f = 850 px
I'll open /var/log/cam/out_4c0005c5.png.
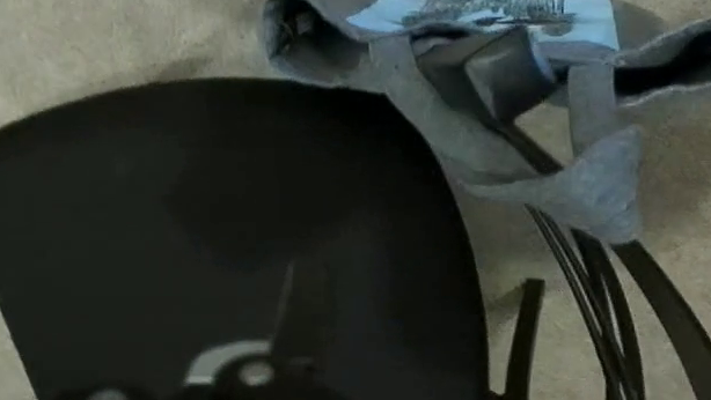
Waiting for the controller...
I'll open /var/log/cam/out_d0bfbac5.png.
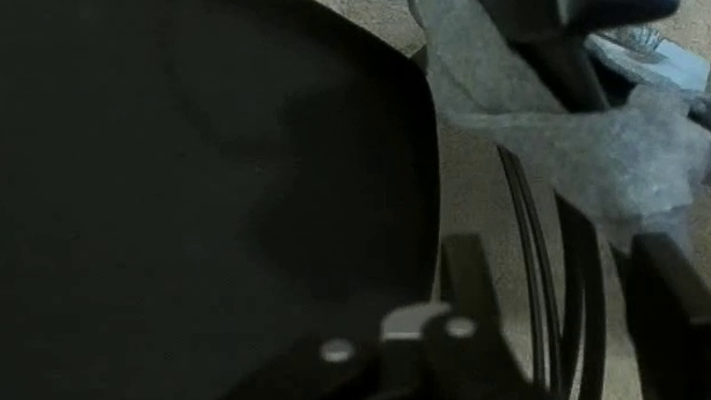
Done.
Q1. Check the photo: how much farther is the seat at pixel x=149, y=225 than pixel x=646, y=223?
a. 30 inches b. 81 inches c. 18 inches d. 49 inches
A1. c.

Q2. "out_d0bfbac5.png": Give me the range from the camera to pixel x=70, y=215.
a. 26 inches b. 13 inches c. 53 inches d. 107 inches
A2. a.

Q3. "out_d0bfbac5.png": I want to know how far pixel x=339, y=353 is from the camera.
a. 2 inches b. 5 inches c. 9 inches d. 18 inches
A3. b.

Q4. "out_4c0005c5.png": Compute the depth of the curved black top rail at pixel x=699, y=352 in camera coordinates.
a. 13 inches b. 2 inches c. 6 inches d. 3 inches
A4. a.

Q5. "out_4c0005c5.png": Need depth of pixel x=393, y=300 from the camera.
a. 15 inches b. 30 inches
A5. b.

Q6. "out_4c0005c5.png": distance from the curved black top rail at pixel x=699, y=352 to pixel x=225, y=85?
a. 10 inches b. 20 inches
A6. b.

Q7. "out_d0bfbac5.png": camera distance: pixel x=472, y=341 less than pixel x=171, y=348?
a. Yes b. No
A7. a.

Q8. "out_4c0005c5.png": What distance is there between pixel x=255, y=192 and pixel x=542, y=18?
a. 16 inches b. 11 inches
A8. b.

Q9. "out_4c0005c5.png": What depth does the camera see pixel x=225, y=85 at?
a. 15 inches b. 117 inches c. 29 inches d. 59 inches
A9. c.

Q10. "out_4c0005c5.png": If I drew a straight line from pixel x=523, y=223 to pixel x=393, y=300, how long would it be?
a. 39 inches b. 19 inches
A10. b.

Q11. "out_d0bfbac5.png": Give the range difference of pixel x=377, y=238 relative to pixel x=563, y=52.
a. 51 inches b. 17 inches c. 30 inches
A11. b.

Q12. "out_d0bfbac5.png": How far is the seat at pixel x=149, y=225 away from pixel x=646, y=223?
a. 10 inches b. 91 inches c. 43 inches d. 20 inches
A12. d.

